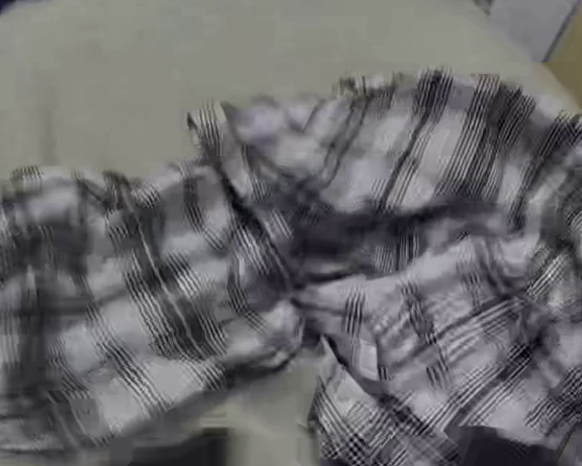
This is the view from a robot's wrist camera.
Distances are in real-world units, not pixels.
[INFO] measured distance the point at column 503, row 7 to the point at column 532, row 30: 10 inches.
[INFO] the point at column 503, row 7 z distance from camera: 66 inches.
[INFO] Euclidean the point at column 207, row 89–the point at column 164, row 158: 5 inches.
[INFO] closer to viewer the point at column 127, row 160 vs the point at column 108, row 17: The point at column 127, row 160.
[INFO] distant one of the point at column 532, row 30, the point at column 390, row 64: The point at column 532, row 30.
[INFO] distant one of the point at column 207, row 89, the point at column 164, row 158: The point at column 207, row 89.
[INFO] line length the point at column 127, row 160 to the point at column 390, row 64: 14 inches.
